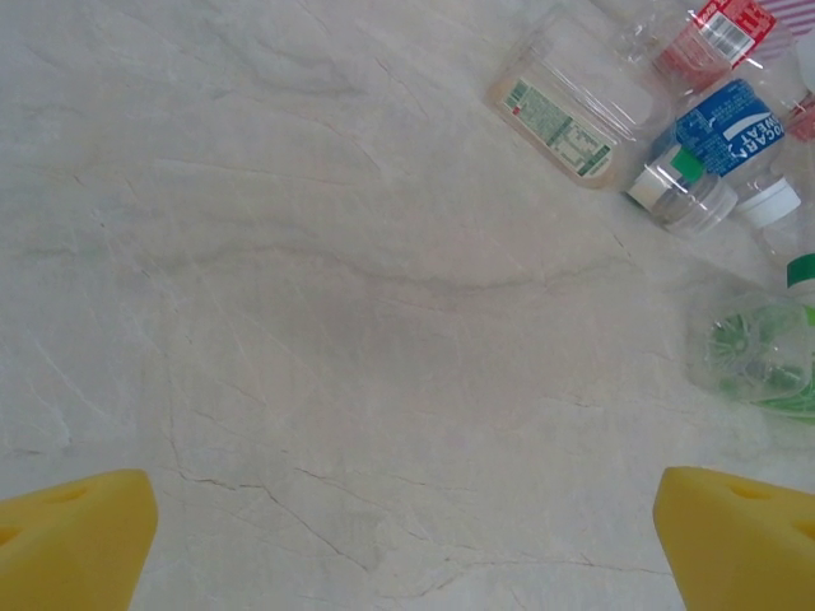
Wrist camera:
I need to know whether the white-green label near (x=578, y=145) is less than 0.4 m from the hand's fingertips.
Yep.
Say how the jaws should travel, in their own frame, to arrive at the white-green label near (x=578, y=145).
Right by 0.108 m / up by 0.028 m / forward by 0.244 m.
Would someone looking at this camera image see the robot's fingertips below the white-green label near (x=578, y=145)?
Yep.
